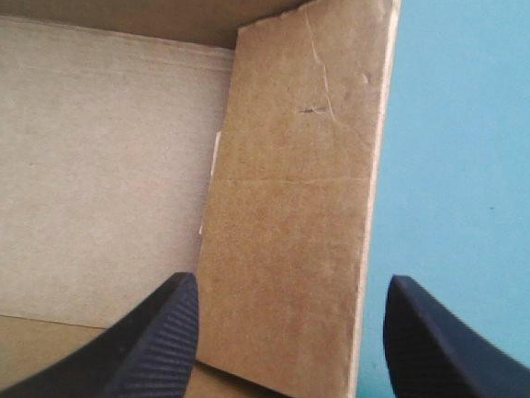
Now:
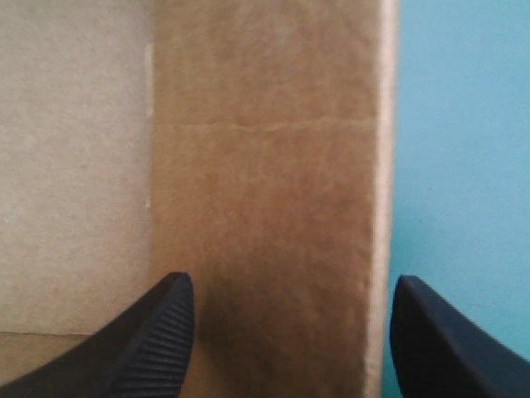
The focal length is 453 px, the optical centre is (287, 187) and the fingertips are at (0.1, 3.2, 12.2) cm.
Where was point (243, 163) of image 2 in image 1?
[287, 200]
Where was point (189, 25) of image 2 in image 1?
[255, 124]
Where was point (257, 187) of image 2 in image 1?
[297, 213]
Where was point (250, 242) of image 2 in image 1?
[290, 242]
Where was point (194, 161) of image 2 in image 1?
[248, 201]
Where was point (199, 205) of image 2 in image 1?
[250, 227]
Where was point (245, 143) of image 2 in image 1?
[290, 190]
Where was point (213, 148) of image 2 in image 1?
[265, 193]
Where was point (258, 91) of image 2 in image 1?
[303, 162]
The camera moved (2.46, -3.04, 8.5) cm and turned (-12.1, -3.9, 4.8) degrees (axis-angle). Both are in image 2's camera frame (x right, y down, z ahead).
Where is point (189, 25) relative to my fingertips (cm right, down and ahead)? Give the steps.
In image 1: (255, 124)
Lens distortion: small
Corrected for the turn = (255, 124) rotated by (12.1, 3.9, -4.8) degrees = (276, 24)
Disparity in x = 276 - 189 = 87 px
Pixels from centre = 276 - 287 = -11 px
Depth = (focal length · move right - pixels from centre · move ahead) / disparity = (453 · 2.46 - (-11) · 8.5) / 87 = (1114.38 - (-93.5)) / 87 = 1207.88 / 87 = 13.9 cm
Right of the camera = (x - centre x) · depth / focal length = (189 - 287) · 13.9 / 453 = -3.0 cm
Down from the camera = (y - centre y) · depth / focal length = (25 - 187) · 13.9 / 453 = -5.0 cm
Offset = (right, down, depth) - fingertips = (-3.0, -5.0, 13.9) - (0.1, 3.2, 12.2) = (-3.1, -8.2, 1.7) cm
Would closing now pinch that exact spot? no
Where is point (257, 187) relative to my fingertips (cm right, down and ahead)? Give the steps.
In image 1: (297, 213)
Lens distortion: small
Corrected for the turn = (297, 213) rotated by (12.1, 3.9, -4.8) degrees = (326, 114)
Disparity in y = 114 - 187 = -73 px
Pixels from centre = 114 - 187 = -73 px
Depth = (focal length · move down - pixels from centre · move ahead) / disparity = (453 · (-3.04) - (-73) · 8.5) / (-73) = (-1377.12 - (-620.5)) / (-73) = -756.62 / (-73) = 10.4 cm
Right of the camera = (x - centre x) · depth / focal length = (257 - 287) · 10.4 / 453 = -0.7 cm
Down from the camera = (y - centre y) · depth / focal length = (187 - 187) · 10.4 / 453 = 0.0 cm
Offset = (right, down, depth) - fingertips = (-0.7, 0.0, 10.4) - (0.1, 3.2, 12.2) = (-0.8, -3.2, -1.8) cm
Would closing now pinch that exact spot? no
